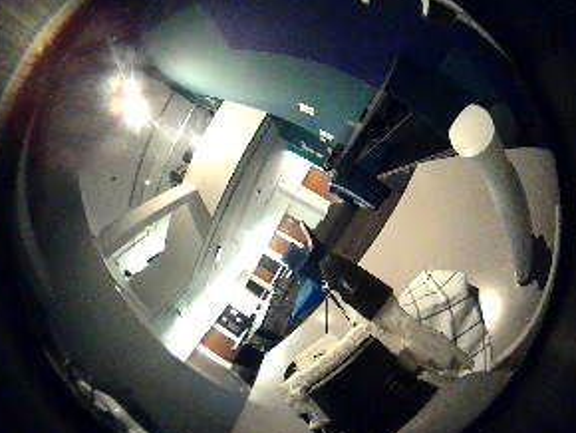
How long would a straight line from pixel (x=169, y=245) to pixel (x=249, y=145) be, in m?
About 3.72 m.

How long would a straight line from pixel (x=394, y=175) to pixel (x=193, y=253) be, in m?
About 4.73 m.

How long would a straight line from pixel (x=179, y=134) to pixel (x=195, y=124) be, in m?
About 0.62 m.

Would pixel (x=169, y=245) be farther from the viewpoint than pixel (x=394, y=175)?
Yes.

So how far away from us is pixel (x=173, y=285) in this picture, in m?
About 3.64 m.

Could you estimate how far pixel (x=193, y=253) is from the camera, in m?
About 3.71 m.

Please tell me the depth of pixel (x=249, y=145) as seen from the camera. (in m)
About 3.65 m.

